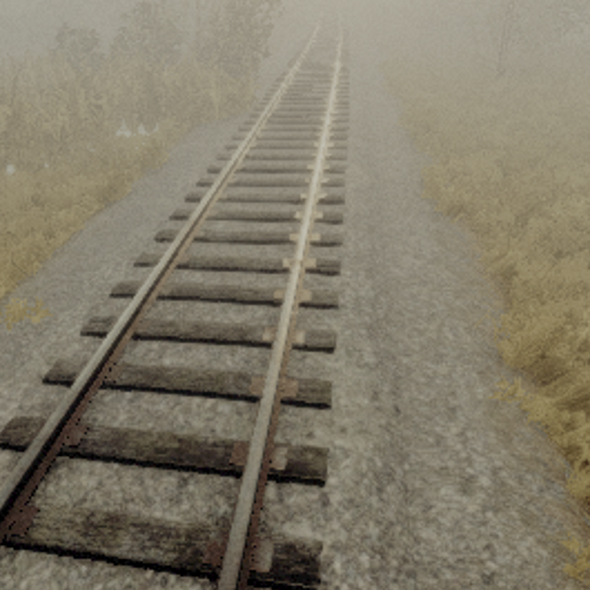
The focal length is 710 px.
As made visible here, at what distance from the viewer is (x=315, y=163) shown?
552 inches

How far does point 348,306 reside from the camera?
26.0ft

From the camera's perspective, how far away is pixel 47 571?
3.91 metres

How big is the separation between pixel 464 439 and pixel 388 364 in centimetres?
126

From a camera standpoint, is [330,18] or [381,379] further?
[330,18]

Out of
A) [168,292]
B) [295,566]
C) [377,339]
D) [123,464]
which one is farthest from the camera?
[168,292]

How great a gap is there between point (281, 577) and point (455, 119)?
17.0 m

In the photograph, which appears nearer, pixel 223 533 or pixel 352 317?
pixel 223 533

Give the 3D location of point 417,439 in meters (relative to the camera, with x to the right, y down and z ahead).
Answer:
(0.92, 1.16, 5.86)

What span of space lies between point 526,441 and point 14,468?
3993 mm

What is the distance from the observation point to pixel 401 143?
17.2m

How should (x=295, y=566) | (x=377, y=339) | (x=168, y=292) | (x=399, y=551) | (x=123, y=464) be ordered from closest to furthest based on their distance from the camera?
(x=295, y=566) < (x=399, y=551) < (x=123, y=464) < (x=377, y=339) < (x=168, y=292)

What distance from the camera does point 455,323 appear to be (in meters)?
8.00

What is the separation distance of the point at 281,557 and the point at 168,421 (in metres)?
1.77

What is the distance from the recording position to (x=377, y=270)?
9236 millimetres

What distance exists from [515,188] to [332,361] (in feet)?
24.9

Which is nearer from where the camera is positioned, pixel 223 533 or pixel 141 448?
pixel 223 533

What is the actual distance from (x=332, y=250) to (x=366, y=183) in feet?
12.5

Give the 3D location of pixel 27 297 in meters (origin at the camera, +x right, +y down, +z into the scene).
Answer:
(-3.26, 0.01, 8.32)

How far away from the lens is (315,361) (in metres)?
6.69

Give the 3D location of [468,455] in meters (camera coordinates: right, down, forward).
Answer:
(1.26, 1.24, 5.69)

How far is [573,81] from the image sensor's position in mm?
25293

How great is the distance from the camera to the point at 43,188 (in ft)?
45.7
